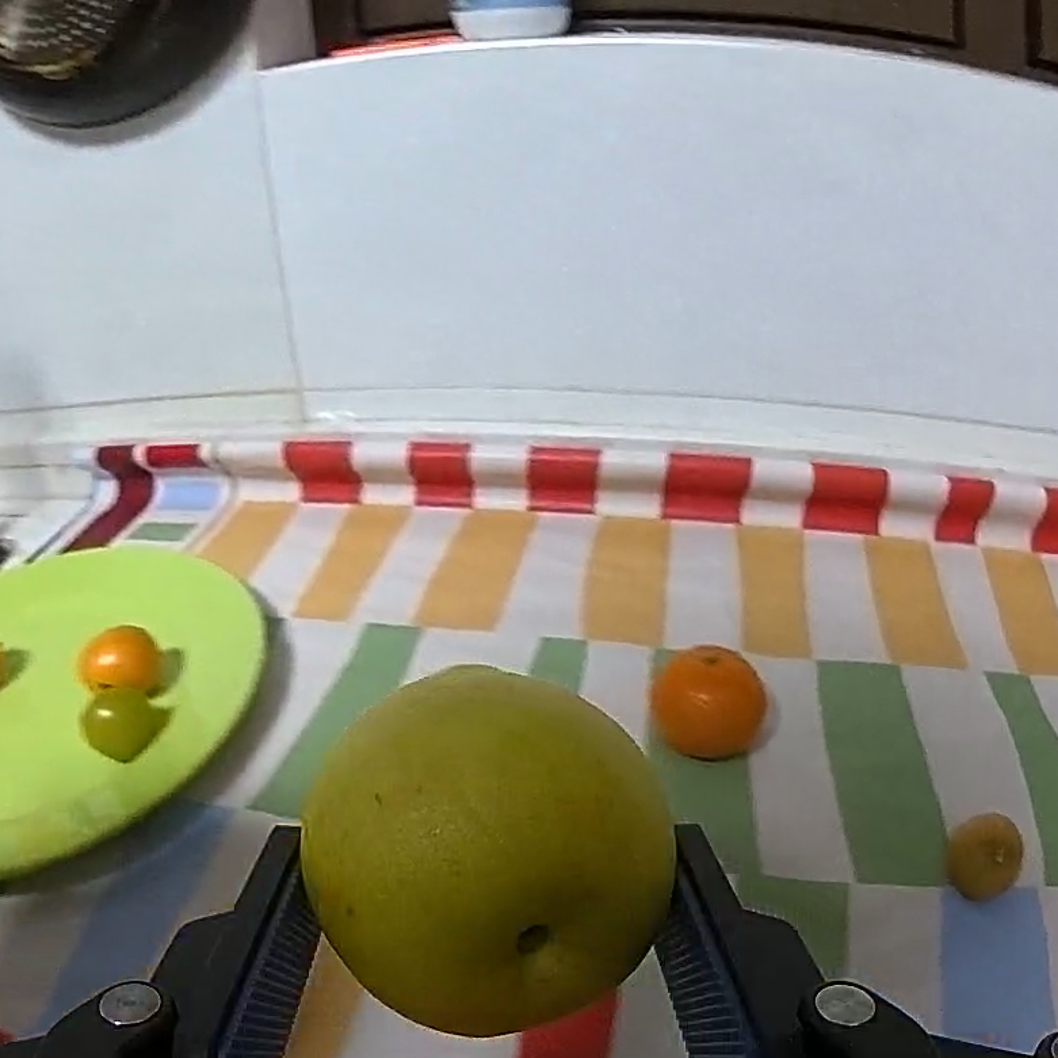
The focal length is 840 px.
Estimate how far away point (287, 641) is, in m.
0.36
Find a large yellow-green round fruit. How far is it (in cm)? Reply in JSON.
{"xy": [484, 845], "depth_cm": 8.9}
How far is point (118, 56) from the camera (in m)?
0.32
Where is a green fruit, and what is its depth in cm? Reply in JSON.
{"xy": [122, 724], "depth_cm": 28.7}
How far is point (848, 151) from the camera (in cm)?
31.9
